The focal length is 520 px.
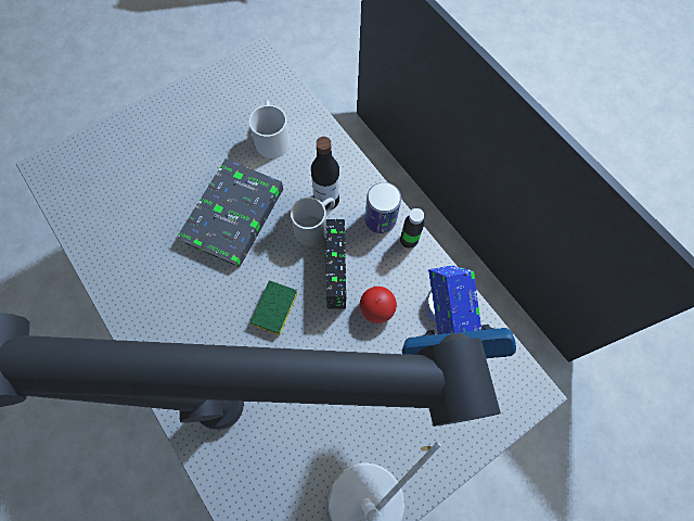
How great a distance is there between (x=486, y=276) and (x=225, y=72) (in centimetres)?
106.0

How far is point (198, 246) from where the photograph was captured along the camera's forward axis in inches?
45.57

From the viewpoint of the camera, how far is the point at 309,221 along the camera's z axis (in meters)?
1.193

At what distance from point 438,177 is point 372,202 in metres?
0.716

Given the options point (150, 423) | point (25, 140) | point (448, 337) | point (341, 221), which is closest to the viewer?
point (448, 337)

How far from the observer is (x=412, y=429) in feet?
3.399

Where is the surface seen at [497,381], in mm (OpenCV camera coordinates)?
(309, 248, 1071)

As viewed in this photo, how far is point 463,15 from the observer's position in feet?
7.280

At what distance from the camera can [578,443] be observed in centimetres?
160.2

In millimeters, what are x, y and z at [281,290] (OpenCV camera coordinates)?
(-140, 64, 1112)

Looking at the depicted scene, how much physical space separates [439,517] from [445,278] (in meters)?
1.090

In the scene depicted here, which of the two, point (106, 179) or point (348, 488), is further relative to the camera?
point (106, 179)

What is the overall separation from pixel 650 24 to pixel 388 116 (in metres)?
1.310

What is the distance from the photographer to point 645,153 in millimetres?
1981

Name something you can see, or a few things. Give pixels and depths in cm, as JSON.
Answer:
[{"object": "box", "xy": [335, 264], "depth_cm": 106.5}, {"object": "sponge", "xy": [273, 307], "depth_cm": 109.8}, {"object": "bottle", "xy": [325, 173], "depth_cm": 106.4}]

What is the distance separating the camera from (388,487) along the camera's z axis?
0.984 metres

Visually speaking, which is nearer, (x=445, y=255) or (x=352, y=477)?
(x=352, y=477)

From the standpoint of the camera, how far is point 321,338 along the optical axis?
1100mm
